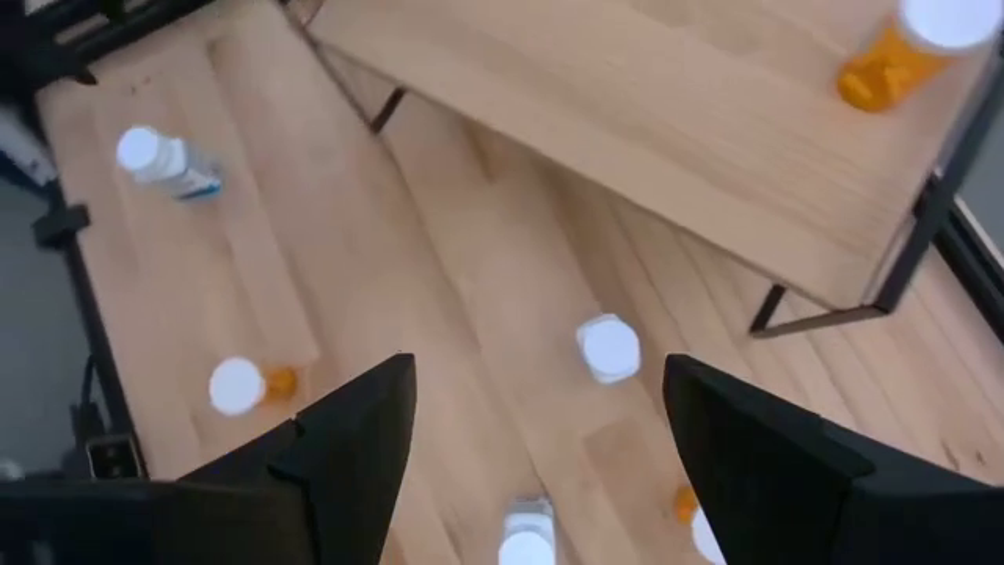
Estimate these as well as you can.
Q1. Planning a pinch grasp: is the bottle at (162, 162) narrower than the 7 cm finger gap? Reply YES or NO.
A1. YES.

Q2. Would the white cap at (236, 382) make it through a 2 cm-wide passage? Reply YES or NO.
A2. NO.

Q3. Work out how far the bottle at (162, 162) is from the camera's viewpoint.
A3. ~44.1 cm.

